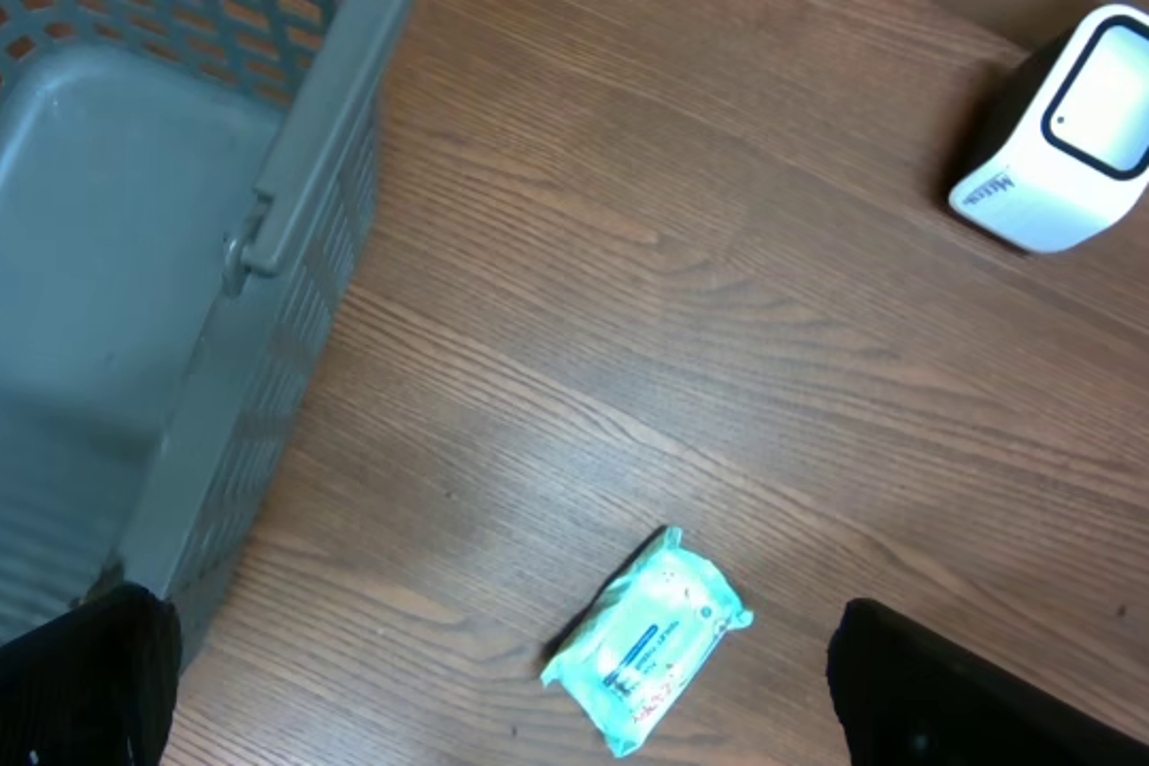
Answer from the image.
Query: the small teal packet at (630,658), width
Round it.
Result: roughly 7 cm
